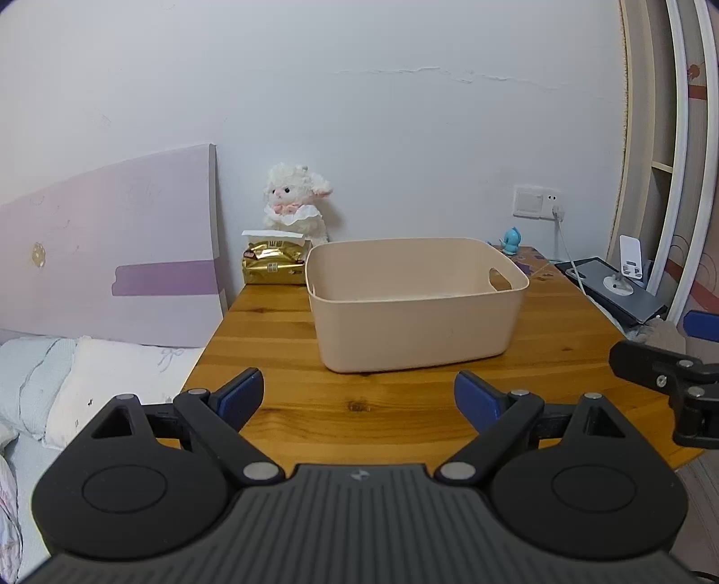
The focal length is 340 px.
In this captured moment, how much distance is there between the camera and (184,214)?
766mm

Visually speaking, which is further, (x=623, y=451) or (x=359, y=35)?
(x=359, y=35)

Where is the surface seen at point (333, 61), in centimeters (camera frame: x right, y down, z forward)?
(-6.8, -56.4, 67.6)

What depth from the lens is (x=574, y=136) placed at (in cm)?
74.4

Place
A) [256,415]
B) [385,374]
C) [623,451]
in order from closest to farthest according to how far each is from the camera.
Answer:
1. [623,451]
2. [256,415]
3. [385,374]

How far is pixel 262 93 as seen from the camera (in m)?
0.707

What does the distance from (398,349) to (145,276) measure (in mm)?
773

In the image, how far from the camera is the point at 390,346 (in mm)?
413

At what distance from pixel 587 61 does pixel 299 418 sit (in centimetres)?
112.2

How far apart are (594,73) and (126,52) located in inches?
53.75

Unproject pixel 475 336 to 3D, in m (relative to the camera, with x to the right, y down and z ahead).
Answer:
(0.151, 0.057, 0.425)

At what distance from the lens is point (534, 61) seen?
2.137 feet

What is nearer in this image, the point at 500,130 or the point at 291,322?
the point at 291,322

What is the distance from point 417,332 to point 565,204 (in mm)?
759

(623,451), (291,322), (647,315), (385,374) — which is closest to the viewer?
(623,451)

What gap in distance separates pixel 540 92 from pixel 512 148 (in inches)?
7.53

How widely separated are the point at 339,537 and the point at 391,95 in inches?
33.73

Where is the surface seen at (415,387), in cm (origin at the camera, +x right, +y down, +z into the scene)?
(7.1, 12.3, 42.3)

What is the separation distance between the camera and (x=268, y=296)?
645 mm

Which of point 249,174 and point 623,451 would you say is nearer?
point 623,451

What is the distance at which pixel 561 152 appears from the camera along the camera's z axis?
76.9 cm

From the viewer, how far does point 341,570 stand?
36 mm

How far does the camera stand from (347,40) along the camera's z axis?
2.128 ft
